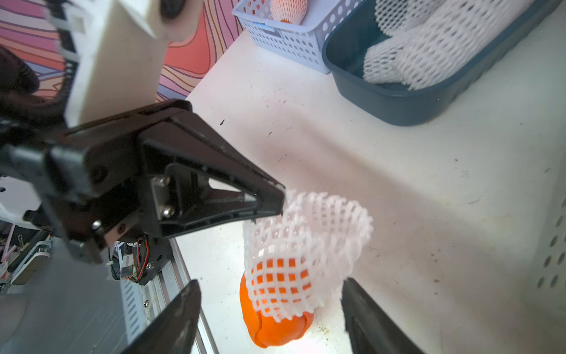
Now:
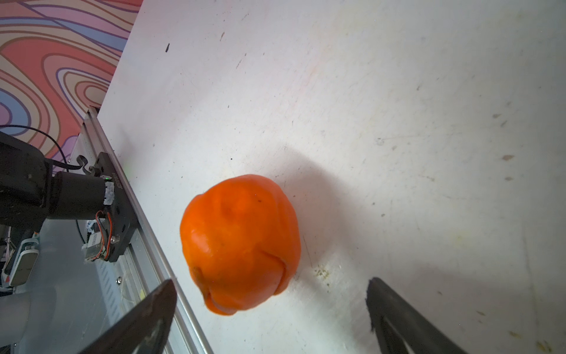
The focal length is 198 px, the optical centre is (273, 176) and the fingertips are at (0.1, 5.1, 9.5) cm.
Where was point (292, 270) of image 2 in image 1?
[309, 323]
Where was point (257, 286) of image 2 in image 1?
[291, 331]
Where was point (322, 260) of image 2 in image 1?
[324, 321]
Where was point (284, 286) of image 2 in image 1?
[303, 334]
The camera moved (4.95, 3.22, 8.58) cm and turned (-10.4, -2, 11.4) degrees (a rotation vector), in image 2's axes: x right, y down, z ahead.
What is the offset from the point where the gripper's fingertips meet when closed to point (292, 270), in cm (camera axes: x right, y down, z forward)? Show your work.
Same point in image 1: (309, 323)
Lens distortion: small
With the camera's turn undone = (309, 323) rotated by (10.4, 2, -11.4) degrees = (334, 265)
Parallax in x = 334 - 292 = 42 px
Pixels from centre = 334 - 273 = 61 px
Depth = (focal length * move right - pixels from centre * move ahead) / parallax = (198 * 4.95 - 61 * 8.58) / 42 = (980.1 - 523.38) / 42 = 456.72 / 42 = 10.9 cm
Right of the camera: about 1.1 cm
Down from the camera: about 4.8 cm
From the fingertips = (right, down, depth) - fingertips = (1.1, 4.8, 10.9) - (0.1, 5.1, 9.5) = (1.0, -0.3, 1.4) cm
Between the fingers? maybe
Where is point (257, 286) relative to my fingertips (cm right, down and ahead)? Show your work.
Same point in image 1: (291, 331)
Lens distortion: small
With the camera's turn undone = (291, 331) rotated by (10.4, 2, -11.4) degrees = (319, 274)
Parallax in x = 319 - 257 = 62 px
Pixels from centre = 319 - 273 = 46 px
Depth = (focal length * move right - pixels from centre * move ahead) / parallax = (198 * 4.95 - 46 * 8.58) / 62 = (980.1 - 394.68) / 62 = 585.42 / 62 = 9.4 cm
Right of the camera: about -0.7 cm
Down from the camera: about 4.9 cm
From the fingertips = (right, down, depth) - fingertips = (-0.7, 4.9, 9.4) - (0.1, 5.1, 9.5) = (-0.8, -0.2, -0.1) cm
Between the fingers? yes
